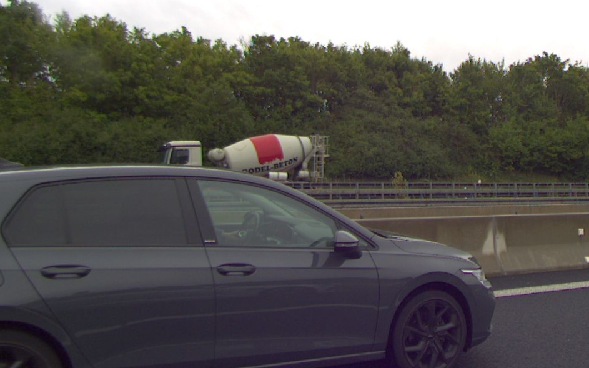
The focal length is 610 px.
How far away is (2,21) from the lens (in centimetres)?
4297

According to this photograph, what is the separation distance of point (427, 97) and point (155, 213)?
59046 millimetres

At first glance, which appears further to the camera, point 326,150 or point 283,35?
point 283,35

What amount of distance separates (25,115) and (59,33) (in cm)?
881

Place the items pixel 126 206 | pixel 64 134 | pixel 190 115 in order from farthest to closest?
pixel 190 115, pixel 64 134, pixel 126 206

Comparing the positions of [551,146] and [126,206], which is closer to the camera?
[126,206]

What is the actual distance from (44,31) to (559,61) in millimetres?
47265

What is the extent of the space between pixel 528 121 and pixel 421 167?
509 inches

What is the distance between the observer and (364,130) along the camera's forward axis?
50.1 metres

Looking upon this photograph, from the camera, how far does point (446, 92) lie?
58.1 metres

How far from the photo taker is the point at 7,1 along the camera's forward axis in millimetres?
44364

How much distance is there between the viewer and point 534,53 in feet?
199

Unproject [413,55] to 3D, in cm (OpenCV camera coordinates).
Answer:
(1167, -1208, 5896)

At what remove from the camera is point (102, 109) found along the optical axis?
44410 mm

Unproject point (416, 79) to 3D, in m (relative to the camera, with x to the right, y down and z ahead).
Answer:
(11.55, -9.50, 56.90)

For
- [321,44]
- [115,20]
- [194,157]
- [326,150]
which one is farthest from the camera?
[321,44]

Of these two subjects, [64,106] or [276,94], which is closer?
[64,106]

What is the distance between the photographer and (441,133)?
5392 cm

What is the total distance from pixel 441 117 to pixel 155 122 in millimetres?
26038

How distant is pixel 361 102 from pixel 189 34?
51.2ft

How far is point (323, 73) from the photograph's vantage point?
54.4 m

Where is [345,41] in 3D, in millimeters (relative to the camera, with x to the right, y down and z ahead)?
(4732, -12599, 56167)

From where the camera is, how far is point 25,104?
42.5 meters
